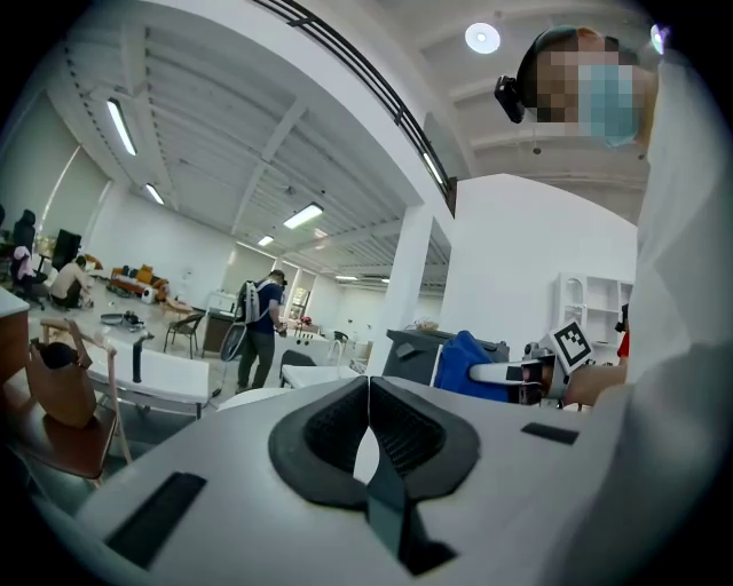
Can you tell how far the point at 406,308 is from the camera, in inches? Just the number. 60.5
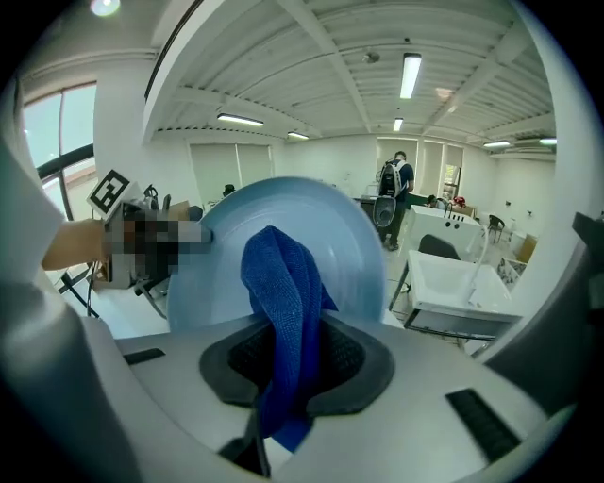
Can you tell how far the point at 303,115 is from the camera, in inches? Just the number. 123.9
